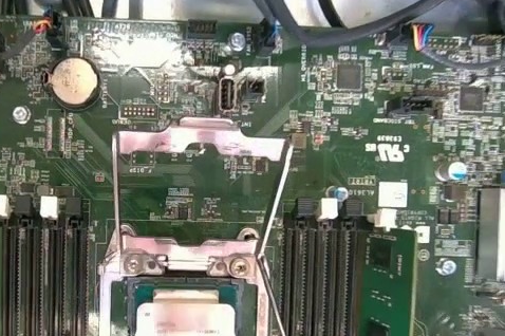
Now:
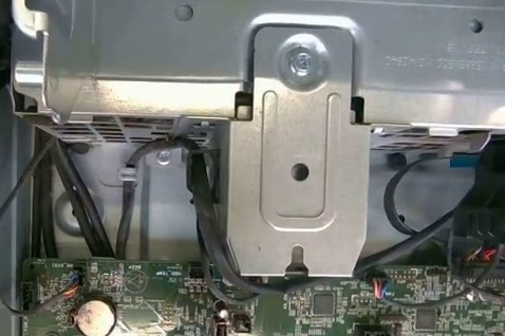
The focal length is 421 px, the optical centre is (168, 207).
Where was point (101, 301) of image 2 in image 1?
[82, 60]
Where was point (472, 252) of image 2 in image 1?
out of view
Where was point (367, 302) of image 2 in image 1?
[400, 76]
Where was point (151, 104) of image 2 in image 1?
out of view
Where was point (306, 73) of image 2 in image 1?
out of view
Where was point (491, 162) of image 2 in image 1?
out of view
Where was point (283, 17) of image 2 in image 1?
out of view
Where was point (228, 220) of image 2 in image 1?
out of view
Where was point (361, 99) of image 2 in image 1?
out of view
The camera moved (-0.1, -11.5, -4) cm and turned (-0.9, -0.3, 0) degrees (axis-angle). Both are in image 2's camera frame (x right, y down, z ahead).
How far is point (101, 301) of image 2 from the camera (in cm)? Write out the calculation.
Match in image 1: (82, 60)
Lens distortion: small
Without the rotation = (82, 60) rotated by (0.9, 0.3, 0) degrees = (84, 53)
Shift in y = 53 - 301 = -248 px
Pixels from centre = 53 - 207 = -154 px
Depth = (focal length · move down - pixels from centre · move ahead) / shift = (421 · (-11.5) - (-154) · (-4)) / (-248) = (-4841.5 - 616) / (-248) = -5457.5 / (-248) = 22.0 cm
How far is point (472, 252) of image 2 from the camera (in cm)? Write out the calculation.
Match in image 1: out of view, so can't triangulate
Depth by eye ≈ 22.5 cm
